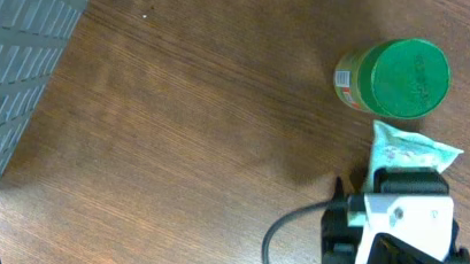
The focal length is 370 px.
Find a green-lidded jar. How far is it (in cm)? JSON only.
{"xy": [394, 76], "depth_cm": 30.4}
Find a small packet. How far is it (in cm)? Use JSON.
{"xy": [405, 150], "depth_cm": 35.3}
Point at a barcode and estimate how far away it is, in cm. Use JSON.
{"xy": [343, 74], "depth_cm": 36.0}
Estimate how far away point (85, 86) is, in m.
0.39
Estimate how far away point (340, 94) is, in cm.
37.9
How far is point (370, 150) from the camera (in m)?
0.40
